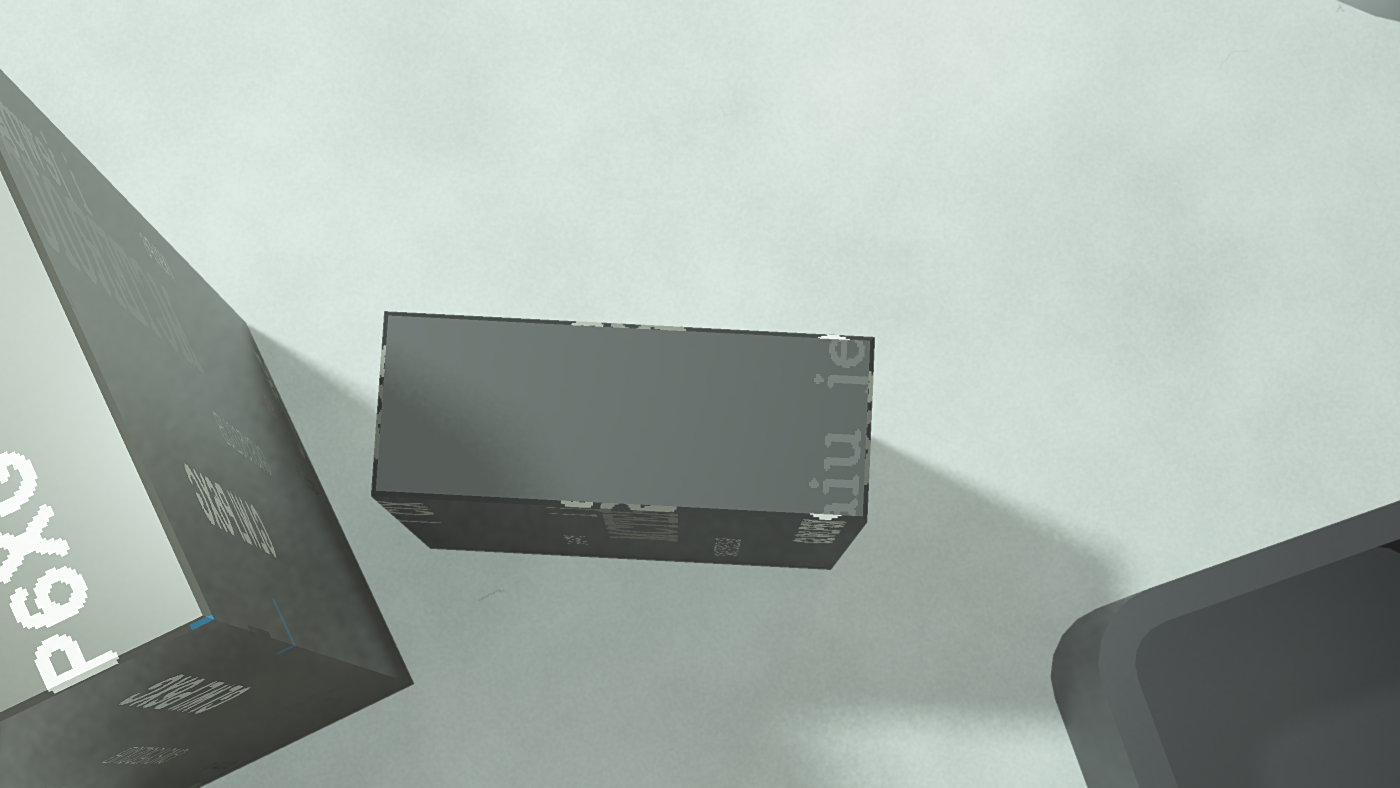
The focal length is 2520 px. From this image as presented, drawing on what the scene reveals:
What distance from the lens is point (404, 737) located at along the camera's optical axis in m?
0.465

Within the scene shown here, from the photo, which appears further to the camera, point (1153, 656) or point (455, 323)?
point (1153, 656)

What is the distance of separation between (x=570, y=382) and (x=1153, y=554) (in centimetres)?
14.2

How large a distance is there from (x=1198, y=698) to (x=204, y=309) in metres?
0.194

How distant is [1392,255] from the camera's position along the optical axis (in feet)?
1.575

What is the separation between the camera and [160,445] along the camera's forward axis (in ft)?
0.940

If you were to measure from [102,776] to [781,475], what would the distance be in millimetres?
109

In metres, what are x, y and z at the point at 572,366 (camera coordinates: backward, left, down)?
(-0.381, 0.019, -0.004)

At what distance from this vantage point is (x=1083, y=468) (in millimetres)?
473

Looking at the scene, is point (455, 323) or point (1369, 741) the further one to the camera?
point (1369, 741)

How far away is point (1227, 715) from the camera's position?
464 millimetres

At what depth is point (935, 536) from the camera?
47.1 centimetres

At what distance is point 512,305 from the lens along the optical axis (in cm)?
47.7

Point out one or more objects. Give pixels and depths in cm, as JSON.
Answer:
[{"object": "box", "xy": [624, 439], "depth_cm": 38.0}]

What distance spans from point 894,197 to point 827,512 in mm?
118

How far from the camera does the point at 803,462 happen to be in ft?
1.245

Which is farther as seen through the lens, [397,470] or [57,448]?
[397,470]

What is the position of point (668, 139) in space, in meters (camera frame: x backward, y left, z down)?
(-0.482, 0.006, -0.049)
